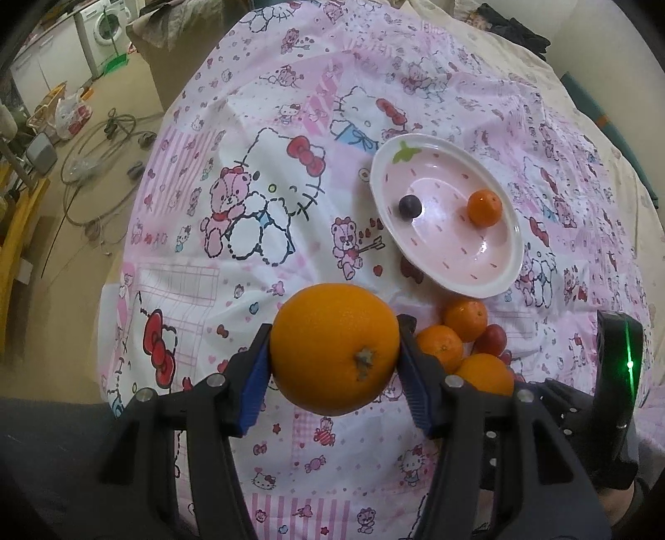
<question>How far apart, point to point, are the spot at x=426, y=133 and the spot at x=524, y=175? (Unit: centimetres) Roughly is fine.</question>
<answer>~21 centimetres</answer>
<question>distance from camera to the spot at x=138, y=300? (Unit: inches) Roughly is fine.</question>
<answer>~7 inches</answer>
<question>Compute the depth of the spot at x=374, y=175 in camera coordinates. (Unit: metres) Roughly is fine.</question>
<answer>~0.22 metres</answer>
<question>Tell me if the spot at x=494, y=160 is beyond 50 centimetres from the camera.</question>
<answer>no</answer>
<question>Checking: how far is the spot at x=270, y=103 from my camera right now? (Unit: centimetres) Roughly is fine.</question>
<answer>~24 centimetres</answer>
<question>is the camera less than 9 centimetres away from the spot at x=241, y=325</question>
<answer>no</answer>
